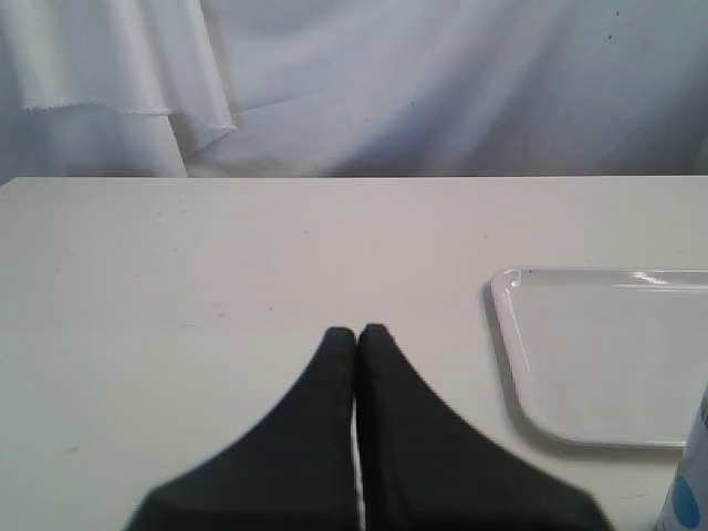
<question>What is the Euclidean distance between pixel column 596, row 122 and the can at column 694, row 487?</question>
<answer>72.4 cm</answer>
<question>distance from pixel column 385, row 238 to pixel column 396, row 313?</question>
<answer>12.8 cm</answer>
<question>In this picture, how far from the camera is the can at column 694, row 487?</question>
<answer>23.6 cm</answer>
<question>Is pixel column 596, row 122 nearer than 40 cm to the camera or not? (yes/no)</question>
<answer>No</answer>
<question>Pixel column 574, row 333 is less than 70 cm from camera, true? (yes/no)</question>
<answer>Yes</answer>
